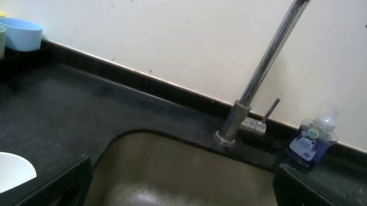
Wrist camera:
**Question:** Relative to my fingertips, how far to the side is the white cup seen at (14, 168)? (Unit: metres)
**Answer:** left by 0.213 metres

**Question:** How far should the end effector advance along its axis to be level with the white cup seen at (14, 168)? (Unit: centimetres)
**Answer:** 9.5 centimetres

